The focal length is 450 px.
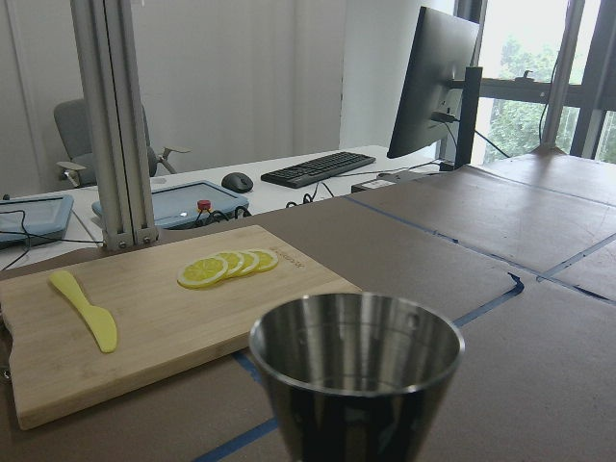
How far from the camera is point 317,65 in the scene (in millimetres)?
2448

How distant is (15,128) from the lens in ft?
6.911

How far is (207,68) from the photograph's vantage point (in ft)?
8.536

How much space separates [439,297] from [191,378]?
0.291 m

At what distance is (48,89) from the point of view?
7.023ft

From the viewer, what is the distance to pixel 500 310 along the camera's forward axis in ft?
1.632

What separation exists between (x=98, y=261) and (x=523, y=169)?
3.205ft

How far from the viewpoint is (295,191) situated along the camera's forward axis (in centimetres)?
123.4

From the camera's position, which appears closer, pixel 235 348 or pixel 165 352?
pixel 165 352

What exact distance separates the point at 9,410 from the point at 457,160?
1.109 m

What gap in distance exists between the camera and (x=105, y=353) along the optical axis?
1.251 ft

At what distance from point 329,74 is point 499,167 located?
150.2 centimetres

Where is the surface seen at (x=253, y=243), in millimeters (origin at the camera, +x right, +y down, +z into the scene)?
(-74, 14, 604)

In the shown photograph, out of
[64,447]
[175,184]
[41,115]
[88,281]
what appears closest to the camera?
[64,447]

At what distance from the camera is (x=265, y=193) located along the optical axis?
119.7 centimetres

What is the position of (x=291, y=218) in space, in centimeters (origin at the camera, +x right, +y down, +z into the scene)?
(-2.9, -2.4, 74.7)

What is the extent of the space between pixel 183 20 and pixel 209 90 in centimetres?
39.4

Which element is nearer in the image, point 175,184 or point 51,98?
point 175,184

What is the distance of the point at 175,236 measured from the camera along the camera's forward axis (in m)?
0.644

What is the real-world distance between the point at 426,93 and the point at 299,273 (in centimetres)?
70.7

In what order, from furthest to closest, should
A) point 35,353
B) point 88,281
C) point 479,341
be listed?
1. point 88,281
2. point 479,341
3. point 35,353

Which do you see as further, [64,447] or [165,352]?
[165,352]

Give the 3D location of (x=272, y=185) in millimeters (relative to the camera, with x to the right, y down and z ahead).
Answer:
(-102, -138, 1276)
